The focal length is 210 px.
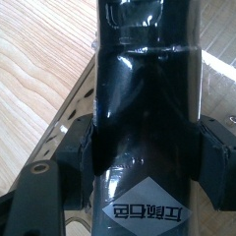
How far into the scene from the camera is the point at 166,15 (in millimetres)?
73

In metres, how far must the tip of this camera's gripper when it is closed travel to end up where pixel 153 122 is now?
0.035

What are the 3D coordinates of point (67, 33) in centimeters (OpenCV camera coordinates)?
(-4.9, -8.3, 20.9)

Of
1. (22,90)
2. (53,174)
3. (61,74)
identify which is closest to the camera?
(53,174)

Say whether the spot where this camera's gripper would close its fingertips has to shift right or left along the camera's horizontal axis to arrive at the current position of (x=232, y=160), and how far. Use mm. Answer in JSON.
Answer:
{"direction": "right", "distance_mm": 25}

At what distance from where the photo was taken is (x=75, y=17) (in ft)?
0.674

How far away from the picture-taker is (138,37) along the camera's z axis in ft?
0.244

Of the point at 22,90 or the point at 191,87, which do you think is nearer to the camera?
the point at 191,87

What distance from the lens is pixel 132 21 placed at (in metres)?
0.074

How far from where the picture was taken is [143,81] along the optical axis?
0.075m

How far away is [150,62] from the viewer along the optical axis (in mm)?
74

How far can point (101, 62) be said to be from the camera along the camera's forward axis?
80 millimetres

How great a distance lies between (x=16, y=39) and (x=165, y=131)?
225 mm

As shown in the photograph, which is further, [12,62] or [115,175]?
[12,62]

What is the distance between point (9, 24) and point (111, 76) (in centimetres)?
22.1

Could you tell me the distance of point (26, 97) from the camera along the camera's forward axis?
23.3 centimetres

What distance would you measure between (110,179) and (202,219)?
0.117 metres

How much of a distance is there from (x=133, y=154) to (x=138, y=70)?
0.031 meters

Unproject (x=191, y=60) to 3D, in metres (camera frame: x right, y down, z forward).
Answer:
(0.027, -0.021, 0.077)

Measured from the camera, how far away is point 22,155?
0.783 ft

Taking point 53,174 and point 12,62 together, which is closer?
point 53,174

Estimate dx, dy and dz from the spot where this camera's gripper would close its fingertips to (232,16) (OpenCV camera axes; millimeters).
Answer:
(68, -78, 35)

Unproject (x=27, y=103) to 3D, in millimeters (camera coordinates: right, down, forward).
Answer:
(-96, -15, 233)

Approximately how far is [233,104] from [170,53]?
0.323ft

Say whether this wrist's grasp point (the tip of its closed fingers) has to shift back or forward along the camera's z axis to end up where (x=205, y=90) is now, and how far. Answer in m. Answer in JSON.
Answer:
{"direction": "forward", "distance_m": 0.043}

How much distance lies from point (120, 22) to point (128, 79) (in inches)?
0.79

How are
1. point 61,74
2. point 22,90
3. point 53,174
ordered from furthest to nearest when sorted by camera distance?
point 22,90, point 61,74, point 53,174
